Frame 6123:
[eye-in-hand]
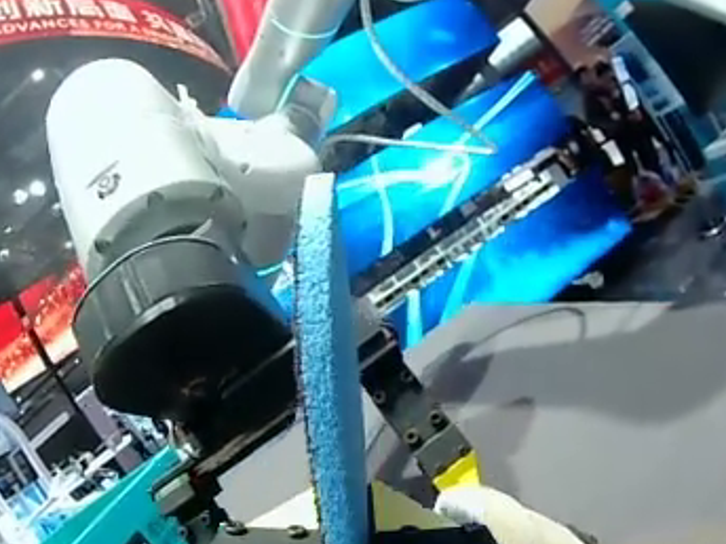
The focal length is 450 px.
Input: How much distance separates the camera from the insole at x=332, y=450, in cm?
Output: about 7 centimeters
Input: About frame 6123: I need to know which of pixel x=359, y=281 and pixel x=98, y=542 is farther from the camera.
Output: pixel x=359, y=281
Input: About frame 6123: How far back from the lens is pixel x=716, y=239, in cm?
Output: about 196 centimeters
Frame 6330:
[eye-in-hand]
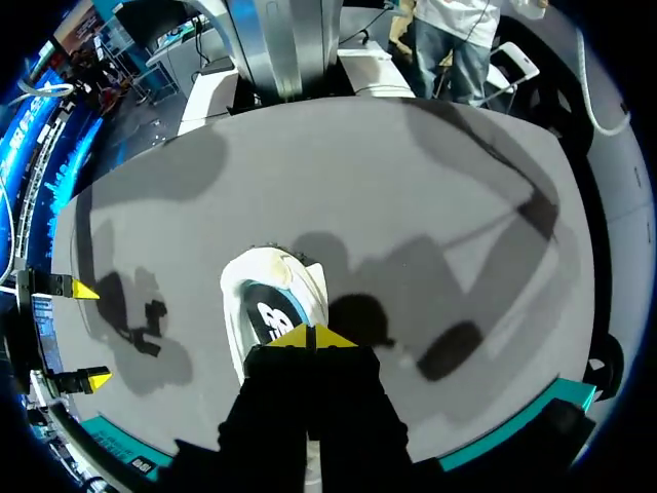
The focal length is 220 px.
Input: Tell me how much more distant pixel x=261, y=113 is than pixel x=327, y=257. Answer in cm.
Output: about 5 centimeters
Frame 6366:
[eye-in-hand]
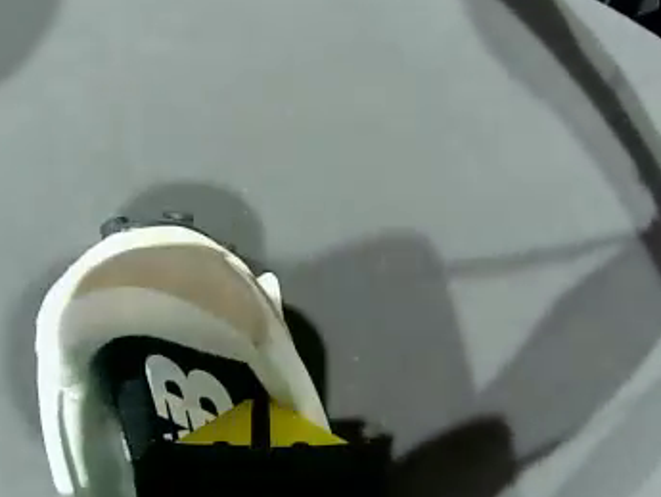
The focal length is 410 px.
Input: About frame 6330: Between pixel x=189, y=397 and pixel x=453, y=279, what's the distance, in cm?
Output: about 40 centimeters
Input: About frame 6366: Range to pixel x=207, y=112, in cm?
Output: about 19 centimeters
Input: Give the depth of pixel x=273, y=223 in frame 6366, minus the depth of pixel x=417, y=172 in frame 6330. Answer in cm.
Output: -7 centimeters
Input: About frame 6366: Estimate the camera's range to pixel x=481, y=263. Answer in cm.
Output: about 22 centimeters
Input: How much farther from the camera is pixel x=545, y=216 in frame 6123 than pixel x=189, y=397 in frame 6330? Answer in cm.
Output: 232 centimeters
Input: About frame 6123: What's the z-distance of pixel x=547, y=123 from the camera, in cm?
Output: about 268 centimeters
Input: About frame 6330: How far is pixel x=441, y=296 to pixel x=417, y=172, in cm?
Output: about 17 centimeters
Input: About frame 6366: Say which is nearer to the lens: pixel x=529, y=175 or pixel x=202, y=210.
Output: pixel x=202, y=210
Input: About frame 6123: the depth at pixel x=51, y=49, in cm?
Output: about 329 centimeters
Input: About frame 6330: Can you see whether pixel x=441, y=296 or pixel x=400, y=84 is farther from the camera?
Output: pixel x=400, y=84
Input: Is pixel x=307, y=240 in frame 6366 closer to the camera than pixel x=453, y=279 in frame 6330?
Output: yep
